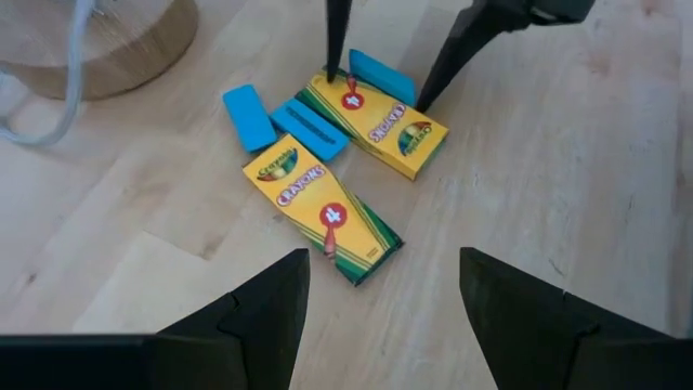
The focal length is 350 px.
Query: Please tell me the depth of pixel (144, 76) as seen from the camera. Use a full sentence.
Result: Along the camera's viewing axis, pixel (144, 76) is 0.246 metres out.
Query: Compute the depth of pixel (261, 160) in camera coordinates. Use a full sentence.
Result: Pixel (261, 160) sits 0.211 metres from the camera.
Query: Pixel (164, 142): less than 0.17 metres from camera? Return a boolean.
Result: false
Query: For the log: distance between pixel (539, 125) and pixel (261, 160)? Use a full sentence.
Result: Measured in 3D, the distance from pixel (539, 125) to pixel (261, 160) is 0.182 metres.
